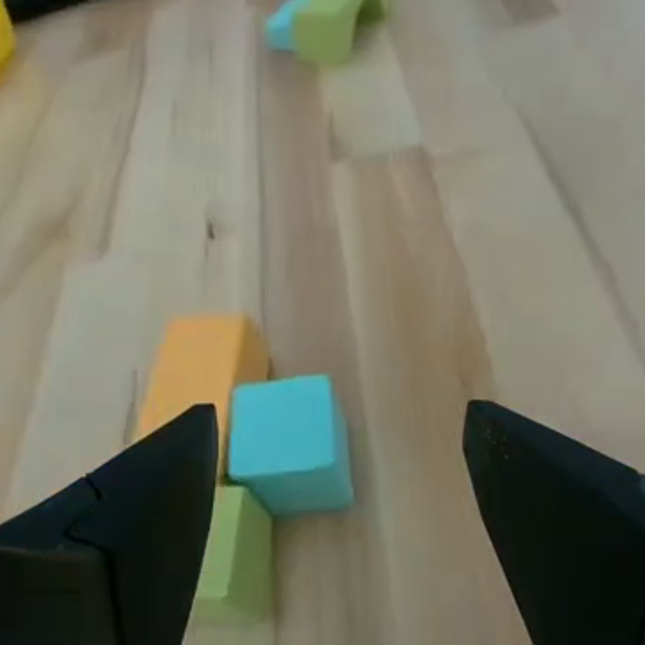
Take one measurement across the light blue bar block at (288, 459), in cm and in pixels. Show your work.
Physical span ≈ 3.9 cm
Edge pixels: (280, 381), (295, 512)
Apparent span = √((295 − 280)² + (512 − 381)²) = 132 px
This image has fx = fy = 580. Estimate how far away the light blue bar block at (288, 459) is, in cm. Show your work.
Distance = focal length × physical span / apparent span = 580 × 3.9 / 132 = 17.1 cm
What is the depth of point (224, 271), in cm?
25.0
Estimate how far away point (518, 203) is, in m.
0.23
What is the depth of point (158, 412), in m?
0.18
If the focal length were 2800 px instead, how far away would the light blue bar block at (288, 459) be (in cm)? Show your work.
Distance = focal length × physical span / apparent span = 2800 × 3.9 / 132 = 82.7 cm
